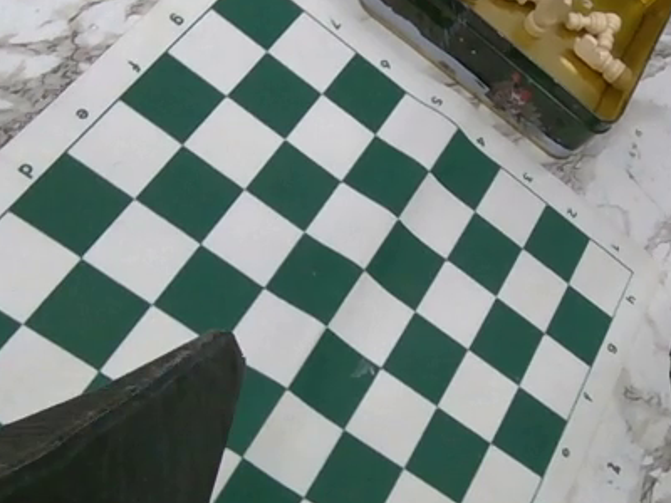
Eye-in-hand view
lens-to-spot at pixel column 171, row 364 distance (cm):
12.8
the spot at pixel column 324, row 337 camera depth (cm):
37.9
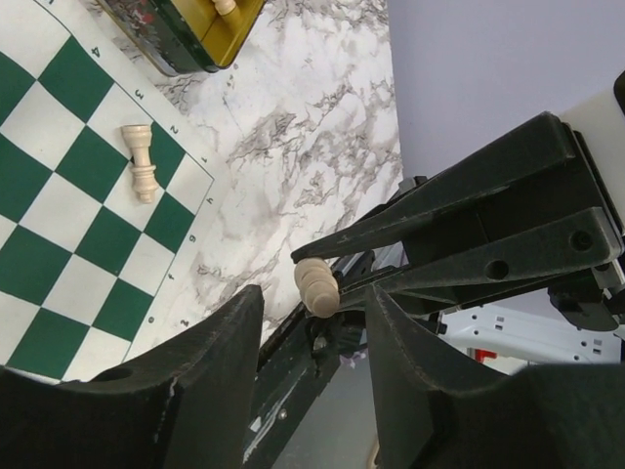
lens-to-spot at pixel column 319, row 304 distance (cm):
15.7
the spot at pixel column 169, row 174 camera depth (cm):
33.4
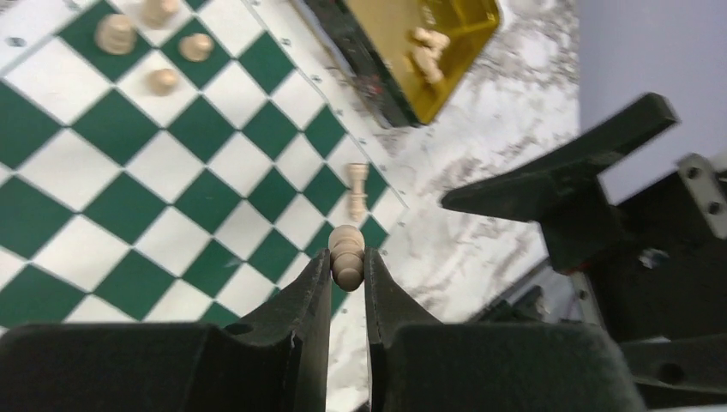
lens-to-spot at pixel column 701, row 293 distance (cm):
16.2
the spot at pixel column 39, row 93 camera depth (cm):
21.1
